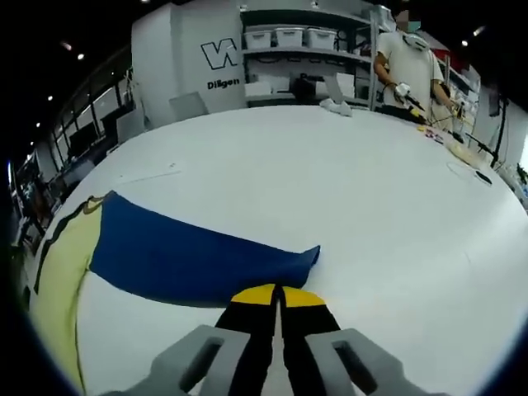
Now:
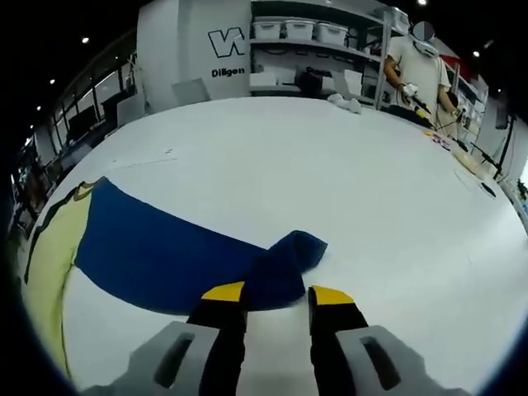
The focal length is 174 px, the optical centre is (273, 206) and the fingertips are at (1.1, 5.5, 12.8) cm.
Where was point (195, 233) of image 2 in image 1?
[208, 237]
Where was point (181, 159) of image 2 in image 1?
[184, 171]
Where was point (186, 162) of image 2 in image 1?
[189, 174]
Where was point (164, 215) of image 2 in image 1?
[175, 222]
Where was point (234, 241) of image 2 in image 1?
[248, 242]
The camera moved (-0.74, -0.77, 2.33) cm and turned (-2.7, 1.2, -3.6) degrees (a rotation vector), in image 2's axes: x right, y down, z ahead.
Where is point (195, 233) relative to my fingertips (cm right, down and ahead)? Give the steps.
In image 1: (208, 237)
Lens distortion: small
With the camera's turn undone = (208, 237) rotated by (2.7, -1.2, 3.6) degrees = (203, 225)
Disparity in x = 203 − 195 = 8 px, too small to triangulate
Depth by eye ≈ 15.6 cm
Right of the camera ≈ -7.5 cm
Down from the camera ≈ 2.6 cm
From the fingertips = (right, down, depth) − fingertips = (-7.5, 2.6, 15.6) − (1.1, 5.5, 12.8) = (-8.6, -2.9, 2.8) cm
Between the fingers? no
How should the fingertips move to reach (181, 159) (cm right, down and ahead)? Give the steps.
In image 1: (184, 171)
Lens distortion: too large to triangulate
Depth by eye ≈ 26.6 cm
Right of the camera ≈ -16.2 cm
Down from the camera ≈ -8.2 cm
From the fingertips = (right, down, depth) − fingertips = (-16.2, -8.2, 26.6) − (1.1, 5.5, 12.8) = (-17.3, -13.7, 13.8) cm
Between the fingers? no
